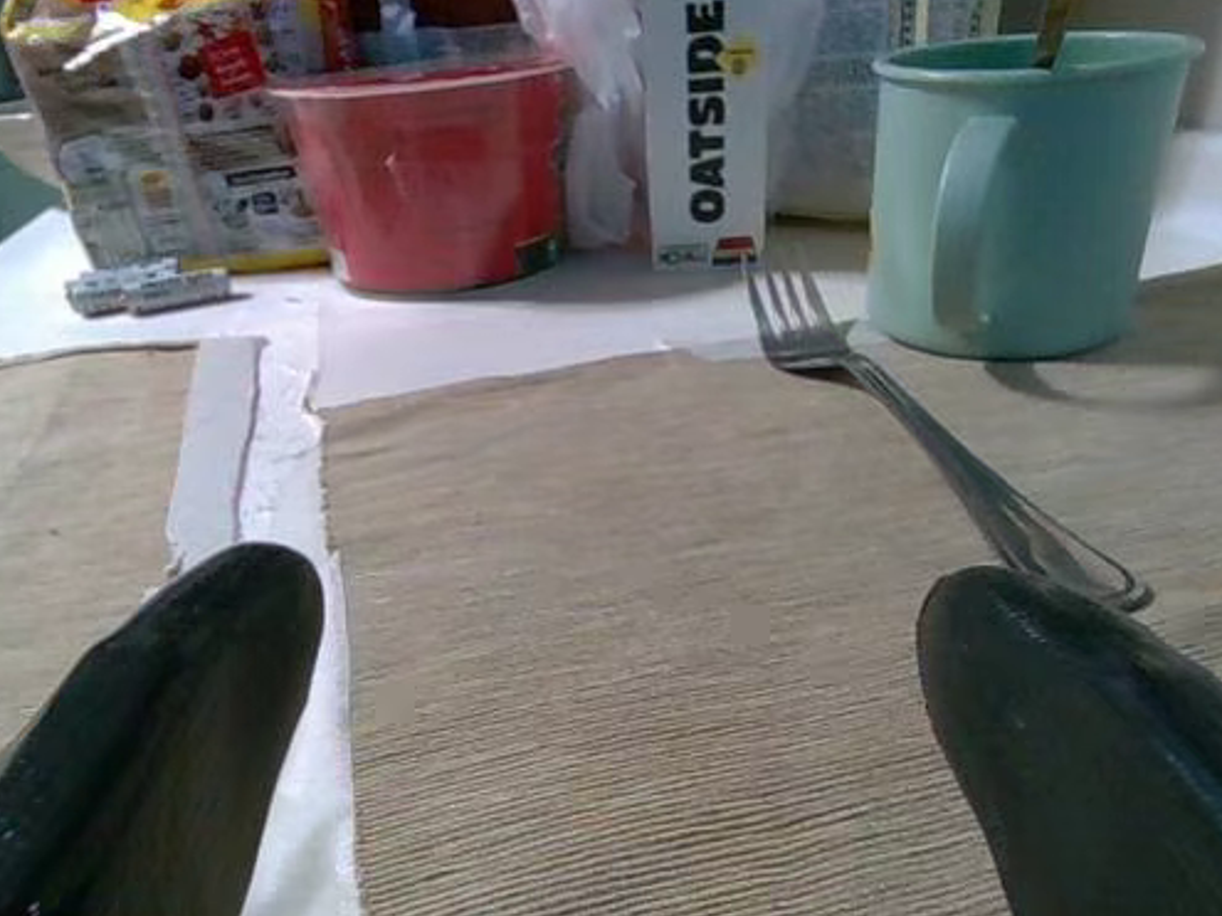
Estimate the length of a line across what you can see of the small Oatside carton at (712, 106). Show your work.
Real size ≈ 4.6 cm
Opposite edges: (645, 106), (766, 106)
Size in the image = 766 − 645 = 121 px
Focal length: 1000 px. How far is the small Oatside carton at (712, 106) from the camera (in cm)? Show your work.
Depth = focal length × real size / size in the image = 1000 × 4.6 / 121 = 38.0 cm
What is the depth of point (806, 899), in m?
0.136
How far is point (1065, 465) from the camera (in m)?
0.235
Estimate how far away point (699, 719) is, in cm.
17.0
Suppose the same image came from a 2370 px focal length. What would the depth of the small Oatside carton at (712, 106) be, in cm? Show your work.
Depth = focal length × real size / size in the image = 2370 × 4.6 / 121 = 90.1 cm
